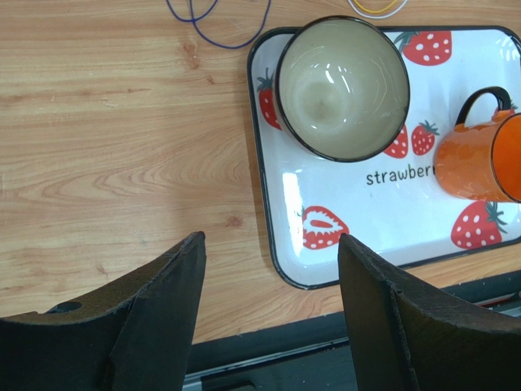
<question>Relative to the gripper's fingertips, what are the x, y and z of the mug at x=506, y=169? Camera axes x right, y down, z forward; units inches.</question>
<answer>(10.4, -2.1, 9.7)</answer>
